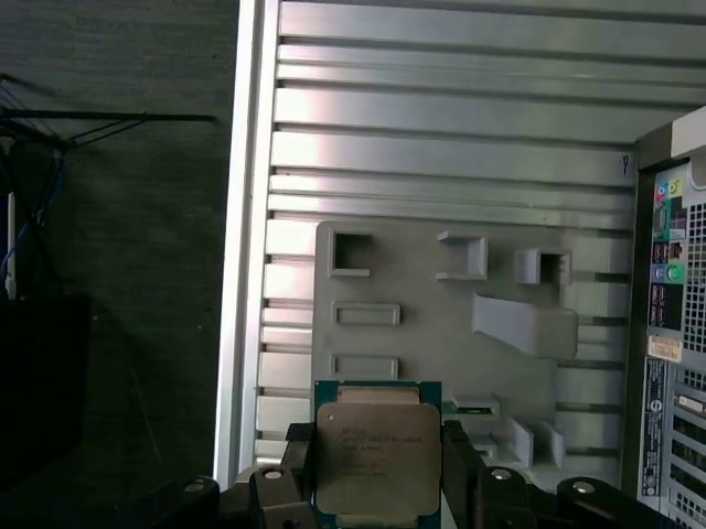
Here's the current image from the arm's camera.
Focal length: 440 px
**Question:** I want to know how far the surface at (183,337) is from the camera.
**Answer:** ~48.8 inches

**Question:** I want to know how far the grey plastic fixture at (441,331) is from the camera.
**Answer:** ~15.3 inches

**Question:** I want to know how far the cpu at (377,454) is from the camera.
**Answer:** ~5.9 inches

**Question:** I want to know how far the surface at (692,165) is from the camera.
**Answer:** ~13.2 inches

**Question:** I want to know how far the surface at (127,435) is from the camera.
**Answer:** ~48.7 inches

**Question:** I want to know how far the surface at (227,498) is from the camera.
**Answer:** ~4.3 inches

